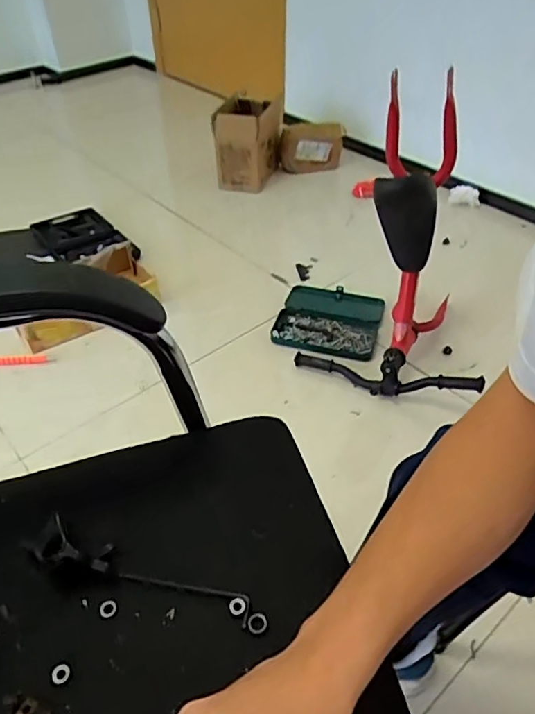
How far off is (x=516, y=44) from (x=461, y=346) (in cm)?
60.1

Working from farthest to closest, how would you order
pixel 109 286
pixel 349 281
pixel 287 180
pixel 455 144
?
pixel 287 180 → pixel 349 281 → pixel 455 144 → pixel 109 286

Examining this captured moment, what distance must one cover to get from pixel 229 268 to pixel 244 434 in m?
1.223

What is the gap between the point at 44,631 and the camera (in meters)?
0.406

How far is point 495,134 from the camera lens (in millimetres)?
1017

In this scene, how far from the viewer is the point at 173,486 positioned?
502 millimetres

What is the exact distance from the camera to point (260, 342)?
1286 mm

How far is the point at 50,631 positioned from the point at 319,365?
0.882m

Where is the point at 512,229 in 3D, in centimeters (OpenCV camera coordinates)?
(71.4, -37.2, 161.0)

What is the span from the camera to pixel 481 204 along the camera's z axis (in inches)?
67.46

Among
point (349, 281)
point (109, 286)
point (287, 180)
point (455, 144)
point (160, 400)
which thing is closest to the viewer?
point (109, 286)

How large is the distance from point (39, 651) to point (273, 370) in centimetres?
84.9

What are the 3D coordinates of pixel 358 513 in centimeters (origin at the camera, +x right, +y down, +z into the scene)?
(16.4, 28.2, 98.6)

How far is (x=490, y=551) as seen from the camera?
0.351 metres

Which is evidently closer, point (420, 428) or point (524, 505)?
point (524, 505)

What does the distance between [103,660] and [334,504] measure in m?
0.654

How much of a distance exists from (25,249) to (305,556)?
134.1 cm

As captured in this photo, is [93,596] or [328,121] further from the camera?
[328,121]

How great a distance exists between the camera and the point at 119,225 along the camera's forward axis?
1.594m

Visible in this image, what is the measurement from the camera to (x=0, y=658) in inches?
15.51

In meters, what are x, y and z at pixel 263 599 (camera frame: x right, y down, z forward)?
(-0.003, 0.187, 0.417)

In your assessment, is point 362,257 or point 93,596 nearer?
point 93,596

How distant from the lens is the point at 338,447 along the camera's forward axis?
1.084 m
